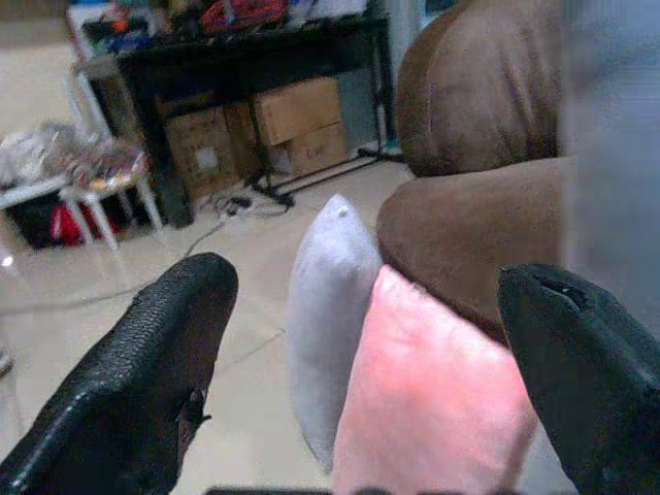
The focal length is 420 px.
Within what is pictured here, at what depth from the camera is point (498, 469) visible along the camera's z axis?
1.164 feet

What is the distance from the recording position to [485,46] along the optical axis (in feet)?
2.32

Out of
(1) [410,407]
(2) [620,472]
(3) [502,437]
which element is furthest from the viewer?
(1) [410,407]

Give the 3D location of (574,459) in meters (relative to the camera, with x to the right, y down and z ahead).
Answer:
(0.043, 0.038, 0.075)

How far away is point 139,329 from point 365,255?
50.8cm

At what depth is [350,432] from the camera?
0.52 m

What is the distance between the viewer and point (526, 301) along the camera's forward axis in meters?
0.09

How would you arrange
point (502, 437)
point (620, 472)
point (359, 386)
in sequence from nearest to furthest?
point (620, 472) → point (502, 437) → point (359, 386)

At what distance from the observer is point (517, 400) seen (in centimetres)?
35.7

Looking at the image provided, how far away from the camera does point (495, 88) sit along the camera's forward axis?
71.7 cm

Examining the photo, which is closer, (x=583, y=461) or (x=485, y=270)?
(x=583, y=461)

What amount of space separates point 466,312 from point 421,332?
0.06m

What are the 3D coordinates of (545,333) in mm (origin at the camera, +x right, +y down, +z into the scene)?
(42, 17, 82)

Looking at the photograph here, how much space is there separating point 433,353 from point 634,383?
1.253 ft

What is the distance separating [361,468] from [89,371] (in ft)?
1.66

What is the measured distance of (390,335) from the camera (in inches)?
18.77

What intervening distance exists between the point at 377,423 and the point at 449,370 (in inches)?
4.58

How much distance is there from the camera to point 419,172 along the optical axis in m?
0.77

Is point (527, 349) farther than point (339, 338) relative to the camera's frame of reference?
No

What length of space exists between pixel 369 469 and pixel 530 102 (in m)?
0.64

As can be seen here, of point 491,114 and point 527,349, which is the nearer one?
point 527,349

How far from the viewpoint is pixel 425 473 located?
0.41m

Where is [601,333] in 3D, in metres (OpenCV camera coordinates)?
(0.044, 0.014, 0.068)
